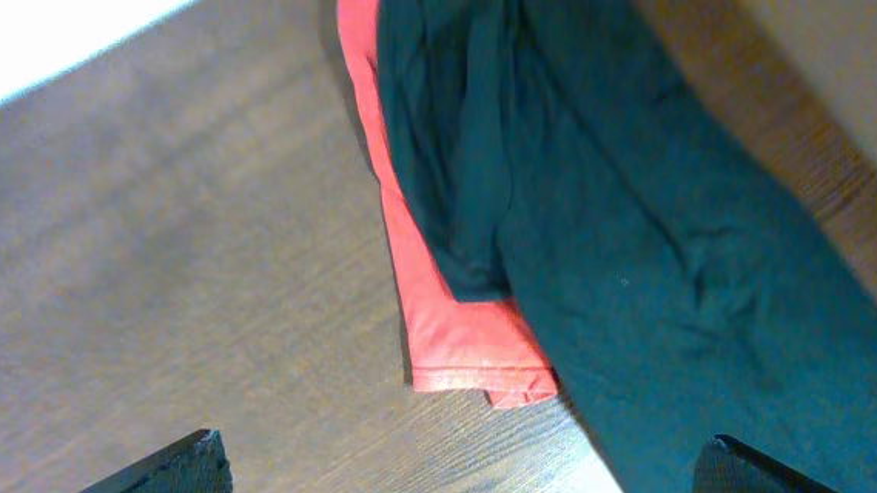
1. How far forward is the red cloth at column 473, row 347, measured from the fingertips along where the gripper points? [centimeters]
21.2 centimeters.
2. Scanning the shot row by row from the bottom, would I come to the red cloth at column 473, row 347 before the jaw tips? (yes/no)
No.
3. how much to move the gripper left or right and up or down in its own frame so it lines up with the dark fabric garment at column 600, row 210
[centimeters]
Right 9.0 centimeters / down 2.6 centimeters.
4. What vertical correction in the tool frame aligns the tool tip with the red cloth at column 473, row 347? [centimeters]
Down 11.1 centimeters.
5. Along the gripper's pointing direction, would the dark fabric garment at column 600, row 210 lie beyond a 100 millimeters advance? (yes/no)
Yes.
